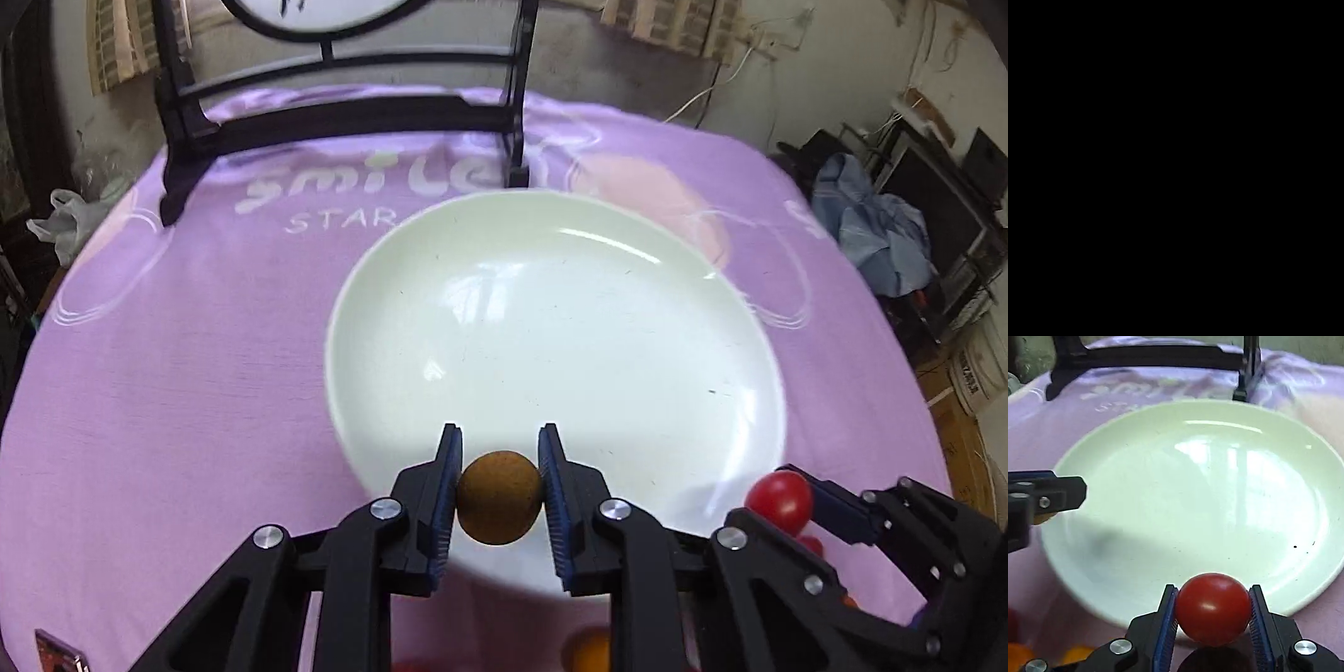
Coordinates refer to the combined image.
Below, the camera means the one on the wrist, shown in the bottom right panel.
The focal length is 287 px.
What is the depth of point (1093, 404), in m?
0.362
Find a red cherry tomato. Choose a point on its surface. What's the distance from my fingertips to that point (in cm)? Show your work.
Where the fingertips would meet: at (1216, 600), depth ≈ 12.9 cm
Red cherry tomato: at (1213, 608), depth ≈ 10.0 cm
Ahead = object depth − fingertip depth = 10.0 − 12.9 = -2.9 cm
Right of the fingertips ≈ -0.1 cm
Down from the fingertips ≈ -0.5 cm
Distance = √(ahead² + right² + down²) = √((-2.9)² + (-0.1)² + (-0.5)²) = 2.9 cm
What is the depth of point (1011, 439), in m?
0.326
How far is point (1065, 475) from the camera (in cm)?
23.1
